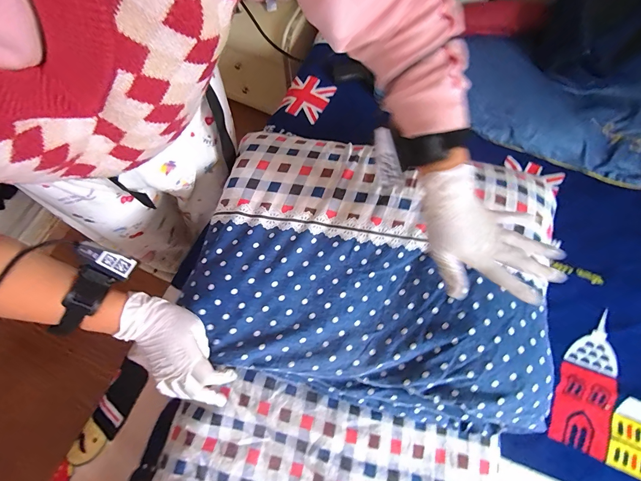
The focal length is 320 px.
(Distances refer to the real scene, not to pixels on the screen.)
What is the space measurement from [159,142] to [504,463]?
74.1cm

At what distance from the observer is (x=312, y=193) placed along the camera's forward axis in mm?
514

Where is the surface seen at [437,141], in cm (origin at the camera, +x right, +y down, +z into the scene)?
(12.4, -10.5, 33.6)

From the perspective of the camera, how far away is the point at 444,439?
1.677 feet

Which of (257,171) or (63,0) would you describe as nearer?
(63,0)

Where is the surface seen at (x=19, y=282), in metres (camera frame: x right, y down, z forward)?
(-0.324, 0.046, 0.341)

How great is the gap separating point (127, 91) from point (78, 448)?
69.8cm

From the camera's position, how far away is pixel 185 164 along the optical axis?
0.523m

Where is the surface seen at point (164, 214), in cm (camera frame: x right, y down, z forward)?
(-33.3, -5.6, 67.9)

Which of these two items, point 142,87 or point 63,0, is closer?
point 63,0

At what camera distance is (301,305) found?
0.473 m

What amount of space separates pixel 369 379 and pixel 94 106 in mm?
454

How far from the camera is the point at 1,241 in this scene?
1.125ft

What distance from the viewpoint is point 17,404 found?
1.187 metres

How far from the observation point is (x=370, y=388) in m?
0.470

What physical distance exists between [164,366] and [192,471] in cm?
21.4

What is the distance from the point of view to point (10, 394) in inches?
47.15

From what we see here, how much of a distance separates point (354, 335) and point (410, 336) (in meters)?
0.081

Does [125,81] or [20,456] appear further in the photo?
[20,456]

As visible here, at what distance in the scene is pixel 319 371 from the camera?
0.452 metres

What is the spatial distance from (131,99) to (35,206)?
0.793m

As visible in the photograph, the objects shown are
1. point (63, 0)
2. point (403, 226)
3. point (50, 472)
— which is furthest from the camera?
point (50, 472)

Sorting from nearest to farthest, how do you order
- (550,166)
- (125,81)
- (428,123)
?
(125,81) → (428,123) → (550,166)
